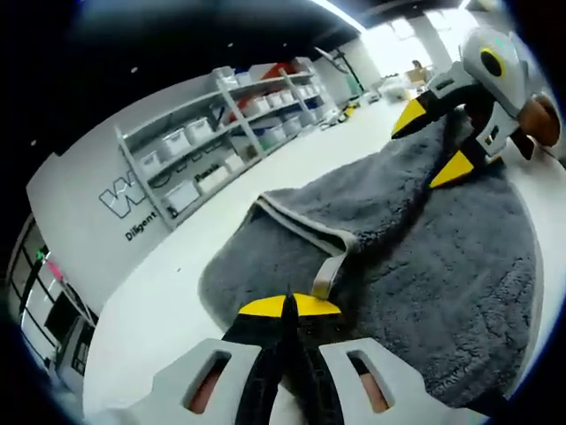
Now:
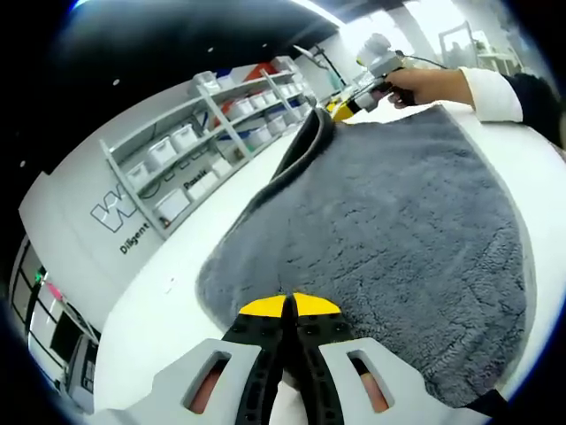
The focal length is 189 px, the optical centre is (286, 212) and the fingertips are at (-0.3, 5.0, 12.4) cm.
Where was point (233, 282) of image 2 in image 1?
[238, 281]
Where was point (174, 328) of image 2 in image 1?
[175, 321]
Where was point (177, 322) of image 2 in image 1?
[178, 315]
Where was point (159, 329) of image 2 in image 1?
[159, 321]
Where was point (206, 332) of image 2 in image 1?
[209, 329]
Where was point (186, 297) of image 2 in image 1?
[189, 291]
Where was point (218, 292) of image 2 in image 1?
[222, 291]
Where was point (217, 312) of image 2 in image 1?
[218, 310]
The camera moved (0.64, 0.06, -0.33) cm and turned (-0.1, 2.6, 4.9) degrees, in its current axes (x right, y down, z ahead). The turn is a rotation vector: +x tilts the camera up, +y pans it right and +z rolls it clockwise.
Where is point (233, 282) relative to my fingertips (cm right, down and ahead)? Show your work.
Same point in image 1: (238, 281)
Lens distortion: small
Corrected for the turn = (238, 281) rotated by (0.1, -2.6, -4.9) degrees = (235, 286)
Disparity in y = 286 - 282 = 4 px, too small to triangulate
Depth by eye ≈ 16.2 cm
Right of the camera ≈ -4.9 cm
Down from the camera ≈ 6.5 cm
From the fingertips = (right, down, depth) - fingertips = (-4.9, 6.5, 16.2) - (-0.3, 5.0, 12.4) = (-4.6, 1.5, 3.8) cm
Between the fingers? no
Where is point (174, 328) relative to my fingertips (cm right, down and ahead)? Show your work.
Same point in image 1: (175, 321)
Lens distortion: too large to triangulate
Depth by eye ≈ 18.4 cm
Right of the camera ≈ -15.0 cm
Down from the camera ≈ 15.5 cm
From the fingertips = (right, down, depth) - fingertips = (-15.0, 15.5, 18.4) - (-0.3, 5.0, 12.4) = (-14.7, 10.5, 6.0) cm
Between the fingers? no
